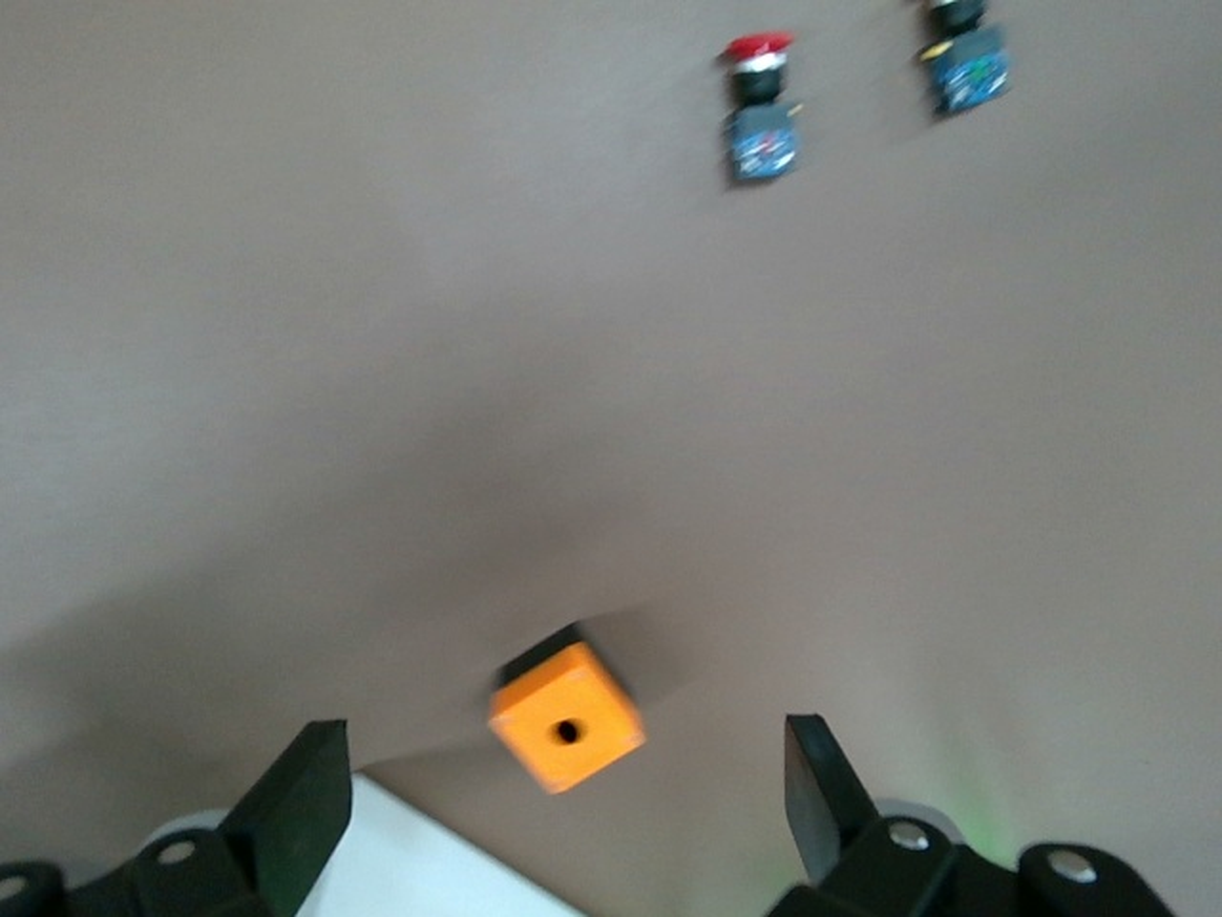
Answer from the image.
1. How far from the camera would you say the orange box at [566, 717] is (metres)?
0.500 m
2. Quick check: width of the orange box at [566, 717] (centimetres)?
8.6 cm
